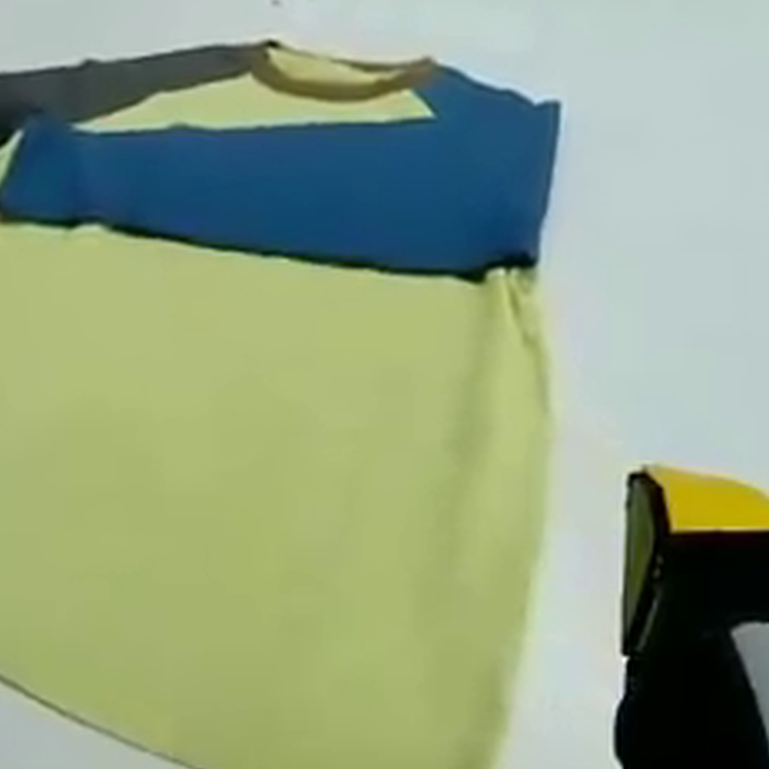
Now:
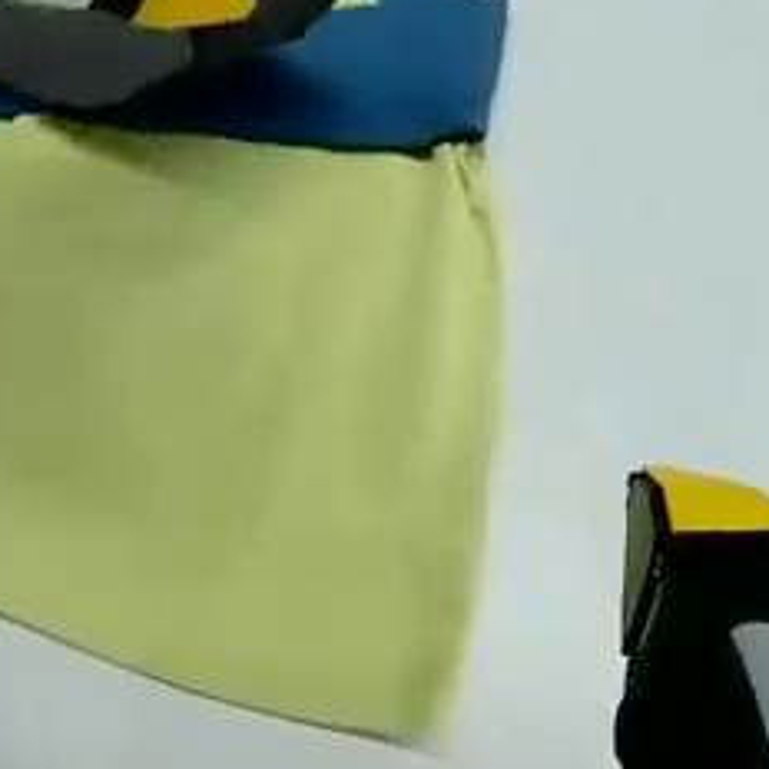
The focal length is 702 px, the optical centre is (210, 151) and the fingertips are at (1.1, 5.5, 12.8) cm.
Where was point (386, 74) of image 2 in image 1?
[440, 194]
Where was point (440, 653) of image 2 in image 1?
[478, 754]
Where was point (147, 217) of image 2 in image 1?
[201, 328]
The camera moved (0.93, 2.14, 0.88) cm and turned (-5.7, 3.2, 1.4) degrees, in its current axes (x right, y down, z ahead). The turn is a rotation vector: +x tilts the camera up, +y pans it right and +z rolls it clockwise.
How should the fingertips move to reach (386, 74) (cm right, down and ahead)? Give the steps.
Same point in image 1: (440, 194)
Lens distortion: too large to triangulate
Depth ≈ 35.1 cm
Right of the camera ≈ 9.0 cm
Down from the camera ≈ -4.0 cm
From the fingertips = (right, down, depth) - fingertips = (9.0, -4.0, 35.1) - (1.1, 5.5, 12.8) = (7.9, -9.5, 22.3) cm
Between the fingers? no
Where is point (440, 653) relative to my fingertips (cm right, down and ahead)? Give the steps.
Same point in image 1: (478, 754)
Lens distortion: too large to triangulate
Depth ≈ 14.9 cm
Right of the camera ≈ 6.3 cm
Down from the camera ≈ 13.8 cm
From the fingertips = (right, down, depth) - fingertips = (6.3, 13.8, 14.9) - (1.1, 5.5, 12.8) = (5.2, 8.3, 2.1) cm
Between the fingers? no
